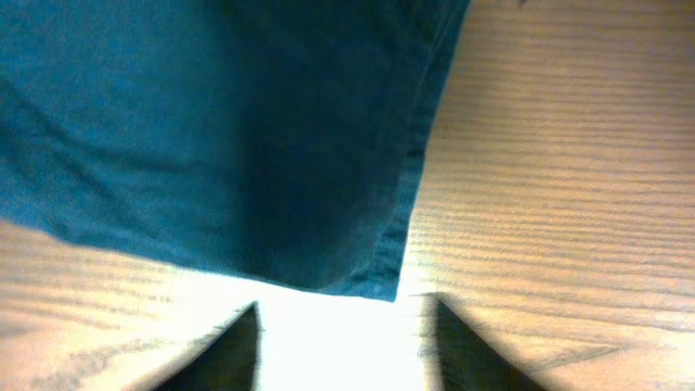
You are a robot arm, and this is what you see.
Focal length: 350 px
Tell me the along-axis distance from the gripper's tips to the garment at x=215, y=121. Approx. 7.6 cm.
Please give the horizontal and the vertical move that line up the jaws with the garment at x=215, y=121. Shift it 5.5 cm to the left and 3.7 cm up.
